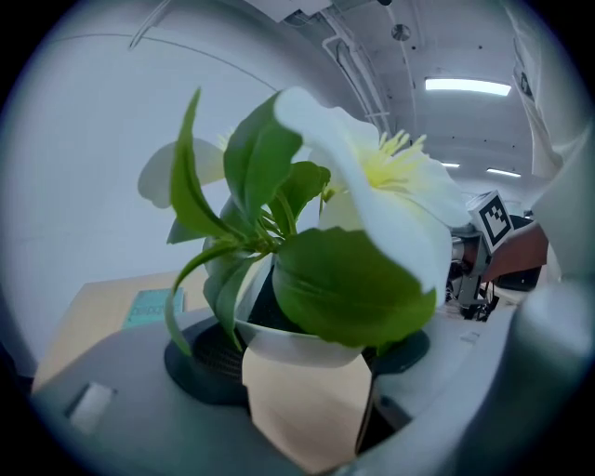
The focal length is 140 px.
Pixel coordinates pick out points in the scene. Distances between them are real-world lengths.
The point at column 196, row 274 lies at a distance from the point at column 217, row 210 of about 36.6 centimetres.
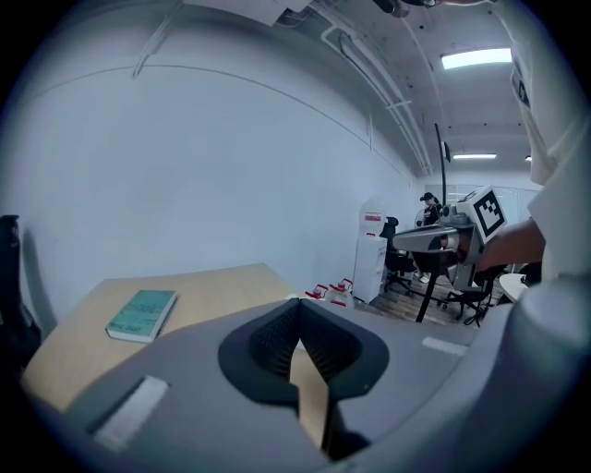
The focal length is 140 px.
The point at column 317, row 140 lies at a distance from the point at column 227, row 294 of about 133.8 centimetres.
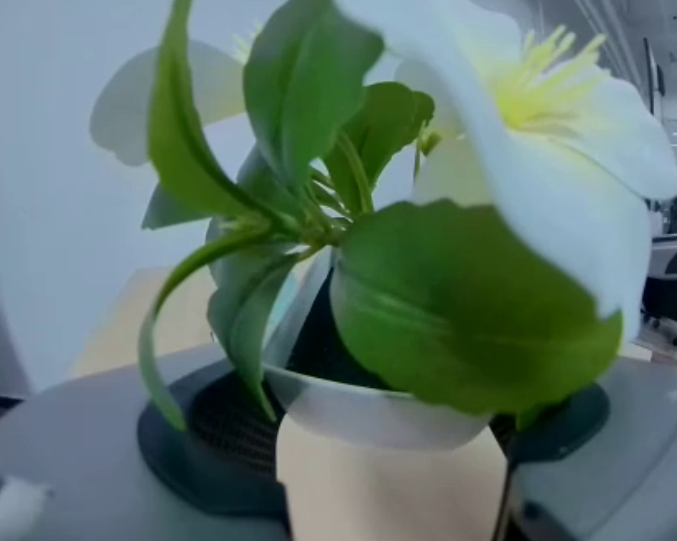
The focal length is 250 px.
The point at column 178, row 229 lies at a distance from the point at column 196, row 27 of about 70.5 centimetres.
